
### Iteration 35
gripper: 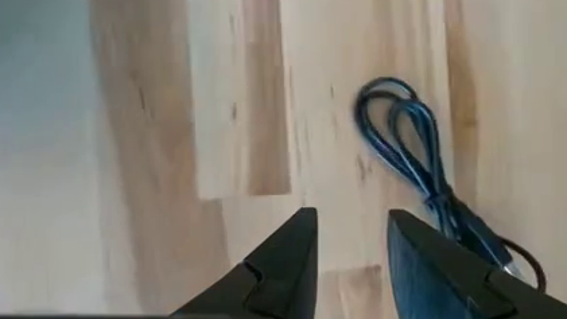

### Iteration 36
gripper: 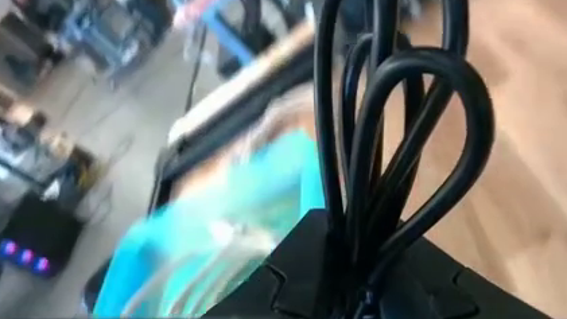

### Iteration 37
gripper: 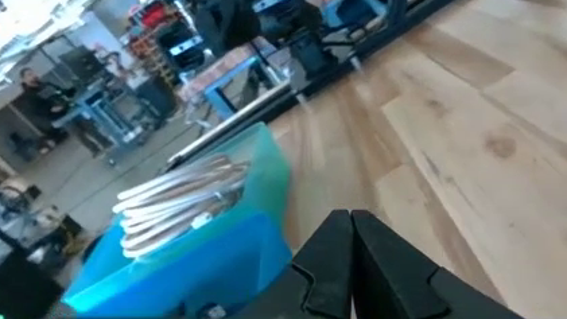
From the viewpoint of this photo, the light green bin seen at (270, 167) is 508 mm away.
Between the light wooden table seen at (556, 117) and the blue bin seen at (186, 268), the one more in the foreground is the light wooden table.
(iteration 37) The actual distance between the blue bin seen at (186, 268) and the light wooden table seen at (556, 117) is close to 342 mm.
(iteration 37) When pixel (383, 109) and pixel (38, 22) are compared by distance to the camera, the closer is pixel (383, 109).
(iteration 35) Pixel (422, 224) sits 95 mm from the camera.
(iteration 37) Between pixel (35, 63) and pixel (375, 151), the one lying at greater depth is pixel (35, 63).
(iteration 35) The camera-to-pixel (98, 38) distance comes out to 213 mm.
